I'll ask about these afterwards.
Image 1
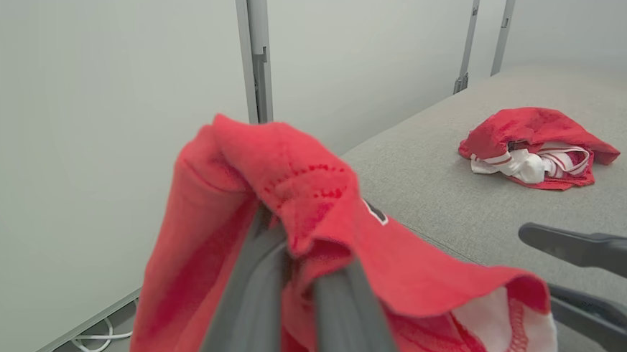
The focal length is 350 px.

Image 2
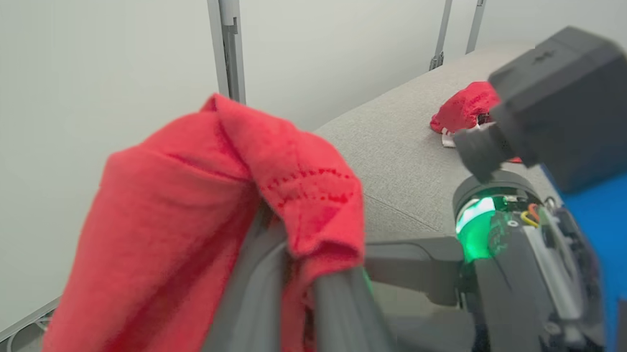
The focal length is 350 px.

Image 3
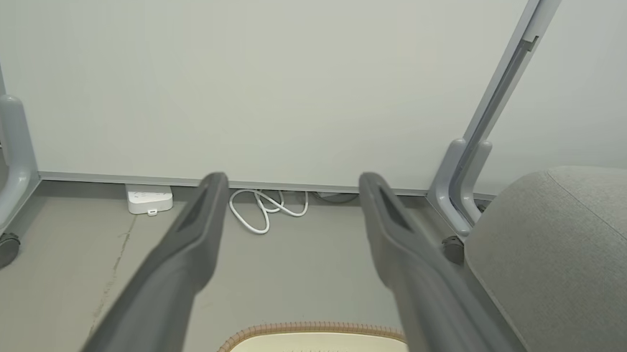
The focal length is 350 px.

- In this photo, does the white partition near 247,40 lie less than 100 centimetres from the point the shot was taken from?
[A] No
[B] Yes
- B
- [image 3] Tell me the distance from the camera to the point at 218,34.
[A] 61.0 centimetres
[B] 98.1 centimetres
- A
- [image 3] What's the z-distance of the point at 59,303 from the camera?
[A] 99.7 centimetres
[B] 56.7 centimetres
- B
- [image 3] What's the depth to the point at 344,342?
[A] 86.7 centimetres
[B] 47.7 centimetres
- B
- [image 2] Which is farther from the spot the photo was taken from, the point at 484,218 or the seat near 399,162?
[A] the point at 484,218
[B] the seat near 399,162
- B
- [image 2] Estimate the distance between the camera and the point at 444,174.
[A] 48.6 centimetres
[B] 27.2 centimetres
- A
